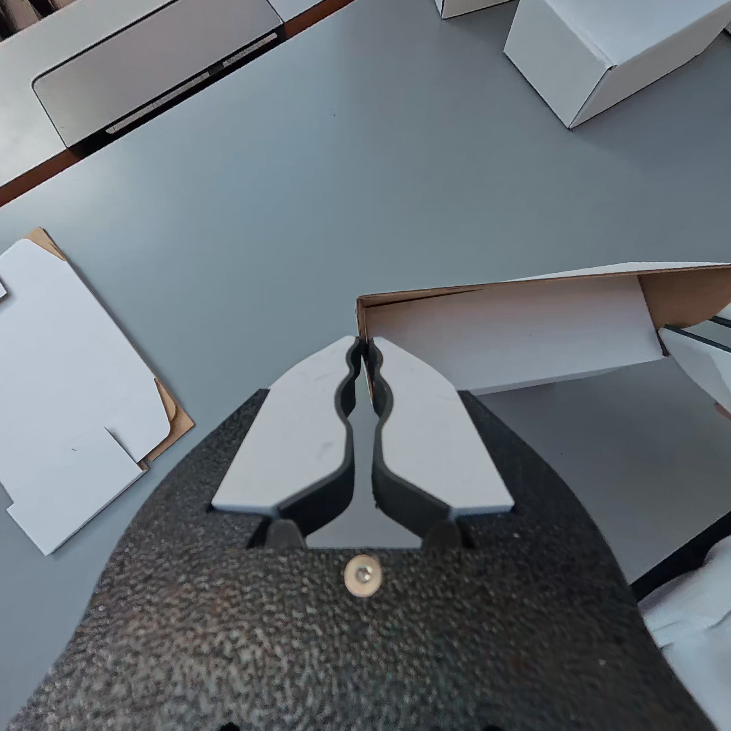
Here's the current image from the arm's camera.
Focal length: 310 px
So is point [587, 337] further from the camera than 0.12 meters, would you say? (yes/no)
yes
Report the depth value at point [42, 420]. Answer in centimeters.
From the viewpoint of this photo, point [42, 420] is 26.4 centimeters away.
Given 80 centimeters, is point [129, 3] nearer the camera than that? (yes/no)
yes
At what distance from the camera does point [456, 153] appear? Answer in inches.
In camera coordinates, point [456, 153] has a depth of 11.5 inches.
